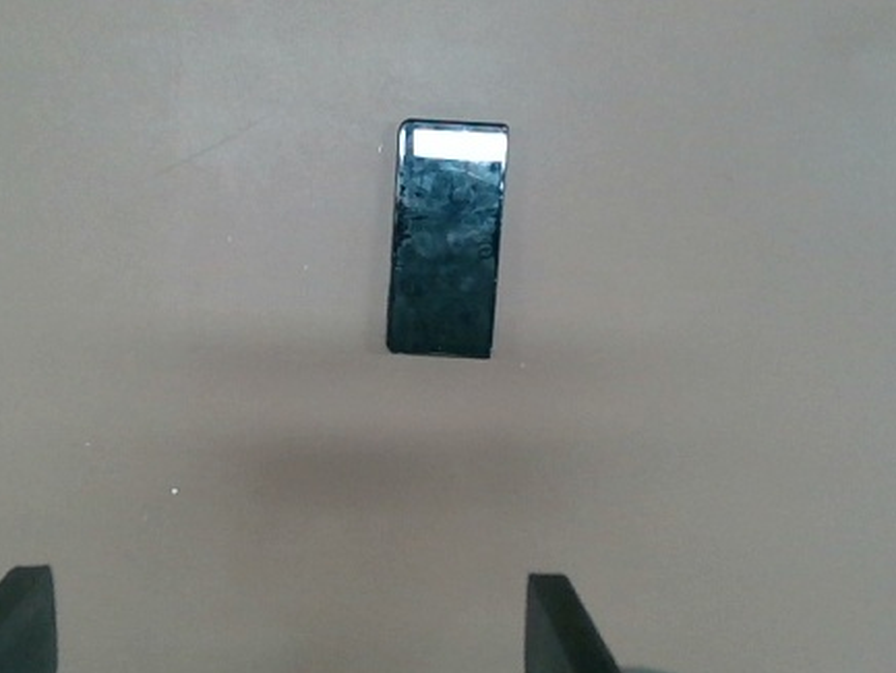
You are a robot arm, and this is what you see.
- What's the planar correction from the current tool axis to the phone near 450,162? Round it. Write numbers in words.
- right by eight centimetres / up by eleven centimetres
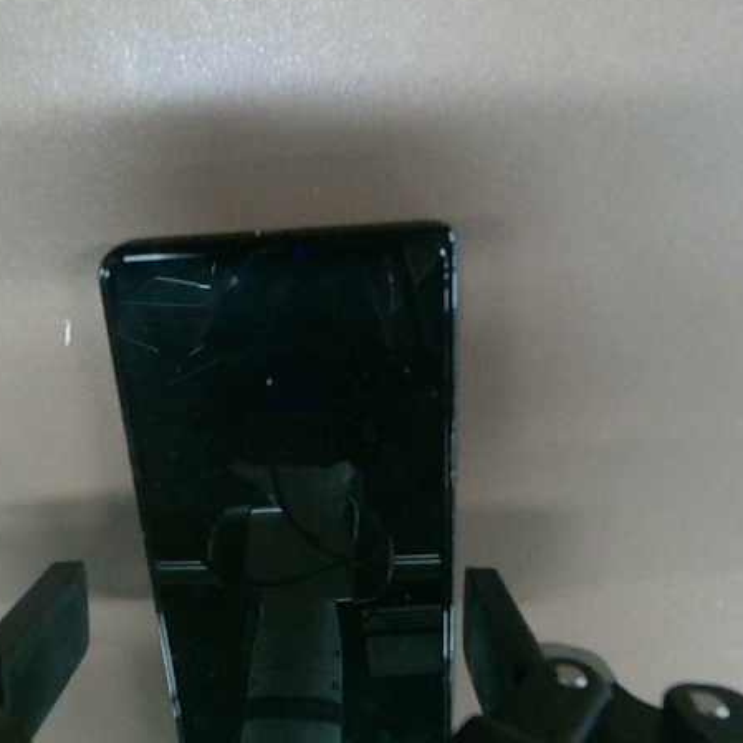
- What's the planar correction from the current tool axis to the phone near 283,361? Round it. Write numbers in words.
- right by zero centimetres / up by six centimetres
